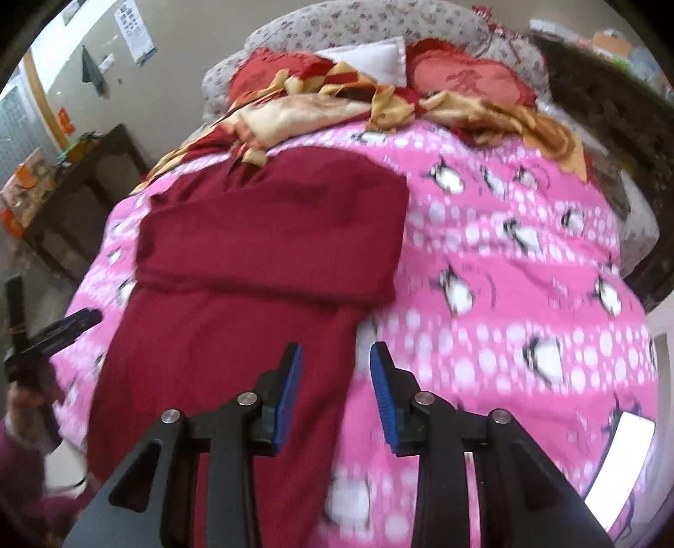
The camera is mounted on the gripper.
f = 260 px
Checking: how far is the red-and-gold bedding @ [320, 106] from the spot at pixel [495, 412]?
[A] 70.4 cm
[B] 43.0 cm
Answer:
B
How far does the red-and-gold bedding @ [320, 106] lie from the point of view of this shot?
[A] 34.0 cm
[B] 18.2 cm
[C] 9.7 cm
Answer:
A
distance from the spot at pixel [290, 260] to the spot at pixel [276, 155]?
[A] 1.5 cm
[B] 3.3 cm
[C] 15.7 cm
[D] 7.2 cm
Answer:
C
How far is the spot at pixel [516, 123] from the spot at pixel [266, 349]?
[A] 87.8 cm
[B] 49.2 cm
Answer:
B
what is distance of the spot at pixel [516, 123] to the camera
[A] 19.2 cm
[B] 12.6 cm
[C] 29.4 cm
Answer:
C
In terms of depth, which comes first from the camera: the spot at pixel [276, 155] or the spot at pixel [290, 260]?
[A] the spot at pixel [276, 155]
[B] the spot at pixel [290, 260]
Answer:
B
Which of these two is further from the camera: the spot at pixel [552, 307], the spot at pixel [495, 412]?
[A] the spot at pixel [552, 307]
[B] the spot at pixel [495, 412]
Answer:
A
